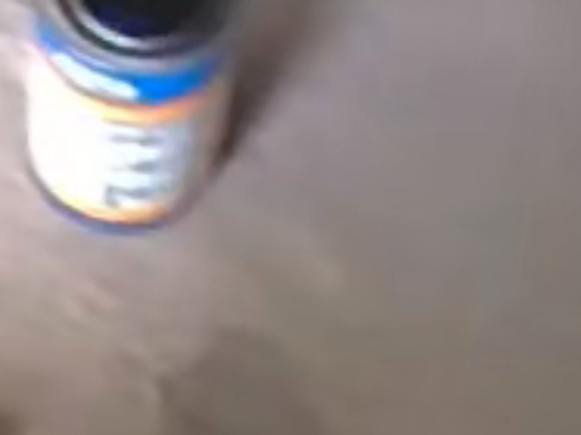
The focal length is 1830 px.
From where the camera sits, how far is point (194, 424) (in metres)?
0.68

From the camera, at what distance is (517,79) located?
741 mm

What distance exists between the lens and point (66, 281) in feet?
2.25

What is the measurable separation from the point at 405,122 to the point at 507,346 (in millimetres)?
100

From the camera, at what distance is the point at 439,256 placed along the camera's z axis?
71.2 centimetres

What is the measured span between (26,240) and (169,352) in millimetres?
69

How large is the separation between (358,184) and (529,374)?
98 mm

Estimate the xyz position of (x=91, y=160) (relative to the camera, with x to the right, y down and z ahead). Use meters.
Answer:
(-0.070, -0.021, 0.649)

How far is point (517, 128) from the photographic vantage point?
2.405 feet

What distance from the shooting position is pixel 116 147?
632mm

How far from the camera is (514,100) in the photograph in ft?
2.42

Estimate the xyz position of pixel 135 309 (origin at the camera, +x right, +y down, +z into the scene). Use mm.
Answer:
(-58, 35, 689)

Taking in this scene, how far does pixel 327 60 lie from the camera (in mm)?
747

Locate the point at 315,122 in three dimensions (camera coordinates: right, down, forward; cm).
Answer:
(0.9, -3.7, 73.1)

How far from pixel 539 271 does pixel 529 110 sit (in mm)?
68

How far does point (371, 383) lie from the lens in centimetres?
69.0
